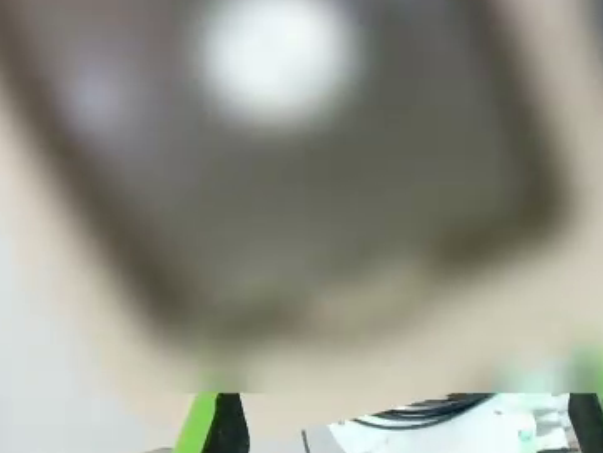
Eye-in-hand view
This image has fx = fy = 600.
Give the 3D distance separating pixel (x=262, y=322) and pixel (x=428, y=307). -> 11.4 centimeters
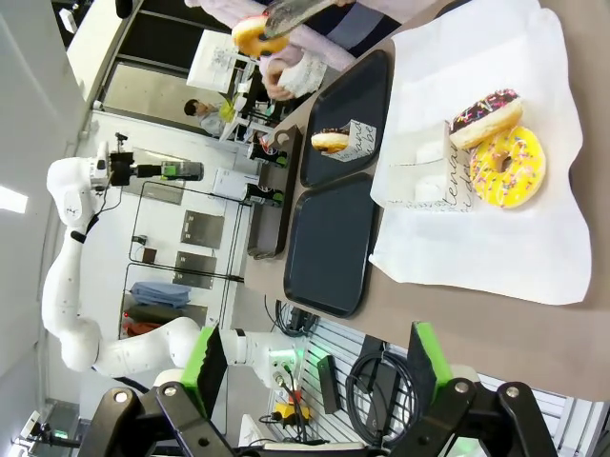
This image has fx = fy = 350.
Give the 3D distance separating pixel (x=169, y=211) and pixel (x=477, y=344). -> 414.0 centimeters
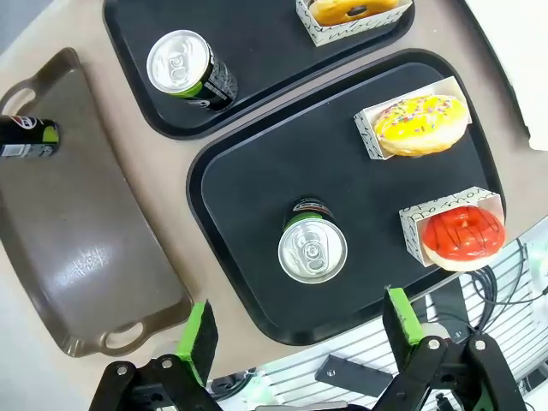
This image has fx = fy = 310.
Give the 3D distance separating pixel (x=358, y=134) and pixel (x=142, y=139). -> 24.7 centimeters
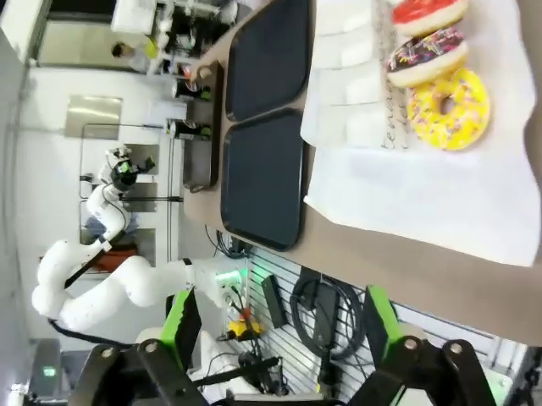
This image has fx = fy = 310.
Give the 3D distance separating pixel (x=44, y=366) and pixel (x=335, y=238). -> 445.1 centimeters
